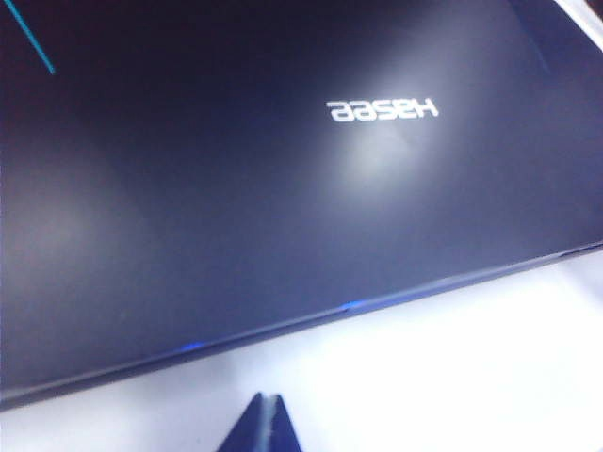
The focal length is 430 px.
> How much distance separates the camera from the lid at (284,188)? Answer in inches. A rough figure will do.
Somewhere near 6 inches.
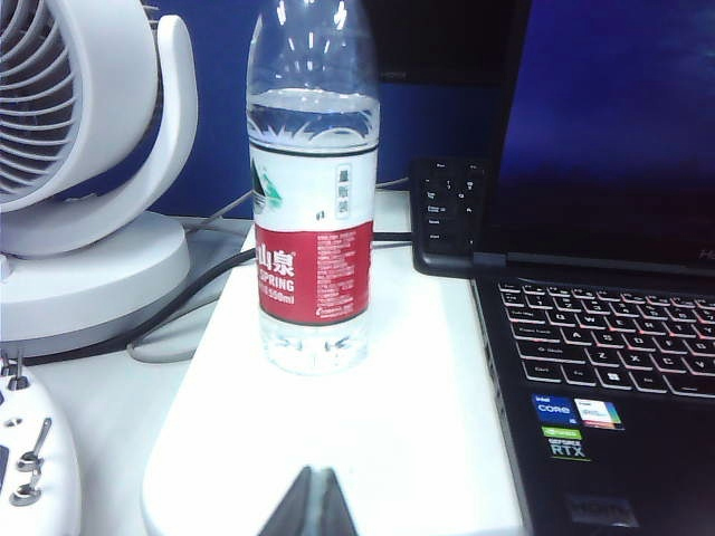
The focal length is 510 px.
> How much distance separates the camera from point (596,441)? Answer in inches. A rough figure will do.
Somewhere near 9 inches.
